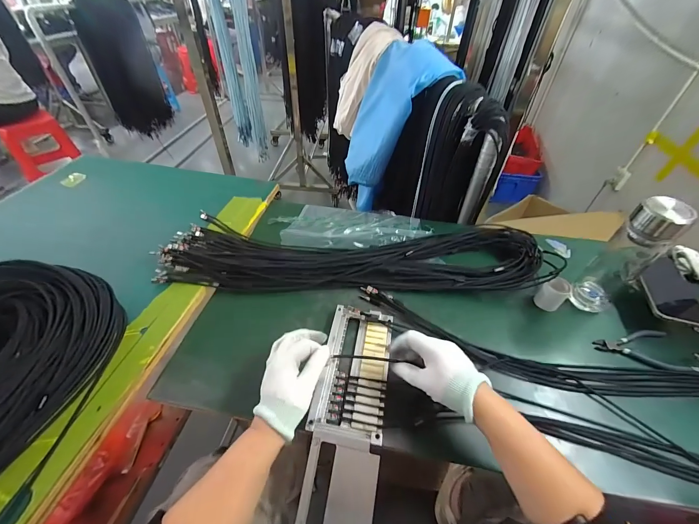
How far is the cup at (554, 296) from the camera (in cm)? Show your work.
Edge pixels: (538, 308), (566, 280)
True size ≈ 7.2 cm
Apparent size = √((566 - 538)² + (308 - 280)²) = 40 px
Focal length ≈ 300 px
Depth = focal length × true size / apparent size = 300 × 7.2 / 40 = 54.0 cm
